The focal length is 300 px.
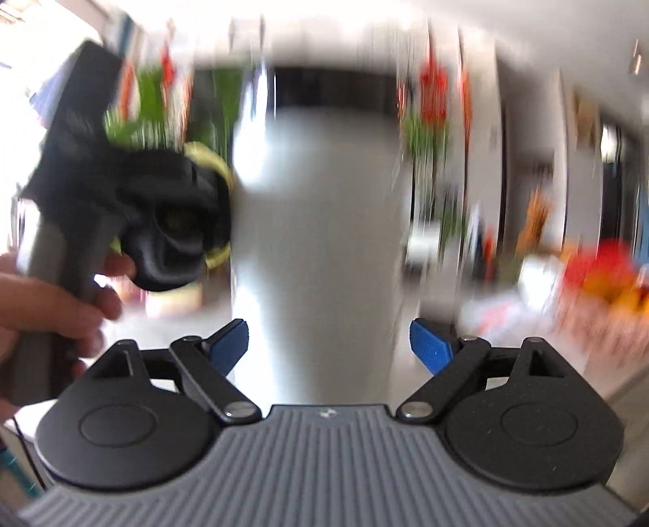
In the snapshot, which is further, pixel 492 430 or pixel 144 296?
pixel 144 296

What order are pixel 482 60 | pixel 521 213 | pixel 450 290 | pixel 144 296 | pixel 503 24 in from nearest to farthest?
pixel 144 296 < pixel 450 290 < pixel 503 24 < pixel 482 60 < pixel 521 213

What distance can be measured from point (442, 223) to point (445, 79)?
4.521 ft

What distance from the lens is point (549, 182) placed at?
284.2 centimetres

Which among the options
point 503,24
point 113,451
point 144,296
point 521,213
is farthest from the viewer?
point 521,213

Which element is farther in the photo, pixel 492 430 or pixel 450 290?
pixel 450 290

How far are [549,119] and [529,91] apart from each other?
449 millimetres

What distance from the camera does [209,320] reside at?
0.511 metres

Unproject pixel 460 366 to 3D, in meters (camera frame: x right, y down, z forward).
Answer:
(0.035, 0.031, 0.074)

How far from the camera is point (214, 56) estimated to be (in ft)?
7.196

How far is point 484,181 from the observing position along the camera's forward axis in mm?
2528

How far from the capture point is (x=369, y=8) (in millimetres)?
2044

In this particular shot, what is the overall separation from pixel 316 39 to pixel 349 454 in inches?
115.80

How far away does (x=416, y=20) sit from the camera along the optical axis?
2.124 meters

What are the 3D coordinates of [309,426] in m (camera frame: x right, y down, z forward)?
(-0.004, 0.034, 0.053)

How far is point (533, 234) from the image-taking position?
84.9cm

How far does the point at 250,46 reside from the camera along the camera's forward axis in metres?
2.204

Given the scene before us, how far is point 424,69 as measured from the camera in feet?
7.655

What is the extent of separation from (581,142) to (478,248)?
3.467m

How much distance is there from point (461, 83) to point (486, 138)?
0.589m

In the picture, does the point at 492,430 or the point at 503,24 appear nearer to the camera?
the point at 492,430

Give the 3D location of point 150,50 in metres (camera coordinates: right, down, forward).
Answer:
(-1.798, -2.033, 2.119)

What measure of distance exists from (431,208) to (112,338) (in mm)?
2479
